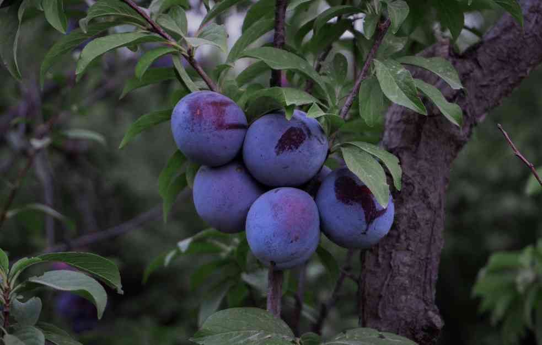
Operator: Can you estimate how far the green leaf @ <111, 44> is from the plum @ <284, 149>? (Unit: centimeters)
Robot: Just about 12.5 centimetres.
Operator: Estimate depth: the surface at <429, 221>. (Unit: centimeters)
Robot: I'd say 64.6 centimetres.
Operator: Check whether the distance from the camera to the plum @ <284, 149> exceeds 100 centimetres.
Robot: no
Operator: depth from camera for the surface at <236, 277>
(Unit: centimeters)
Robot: The depth is 76.8 centimetres.
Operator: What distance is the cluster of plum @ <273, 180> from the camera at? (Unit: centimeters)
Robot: 56.4 centimetres from the camera.
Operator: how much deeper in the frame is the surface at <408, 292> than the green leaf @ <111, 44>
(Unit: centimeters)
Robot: The surface at <408, 292> sits 9.2 centimetres further back.
